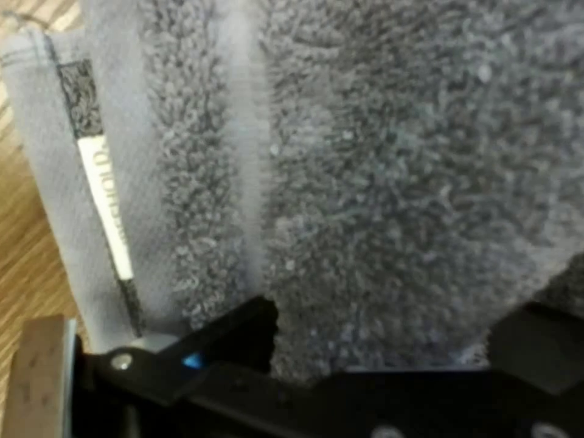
closer: the surface at (449,174) or the pale label @ (104,207)	surface at (449,174)
the surface at (230,78) depth value (cm)	11.2
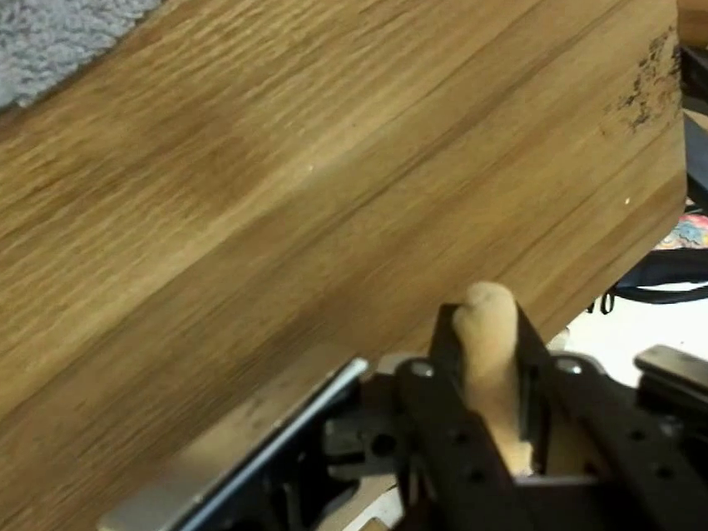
closer: the cloth @ (12,26) or the surface at (481,94)	cloth @ (12,26)
the table @ (262,227) depth value (cm)	19.9
